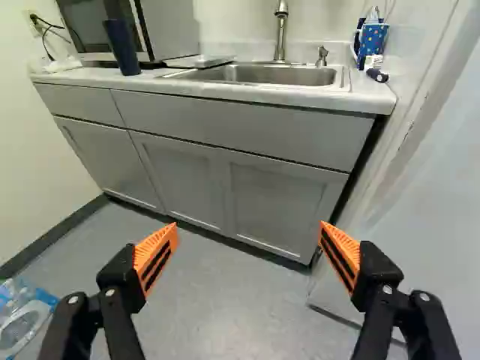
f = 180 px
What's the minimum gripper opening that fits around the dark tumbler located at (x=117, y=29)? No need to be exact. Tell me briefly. Something like 0.07 m.
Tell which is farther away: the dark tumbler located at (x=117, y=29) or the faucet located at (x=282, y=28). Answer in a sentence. The faucet is farther.
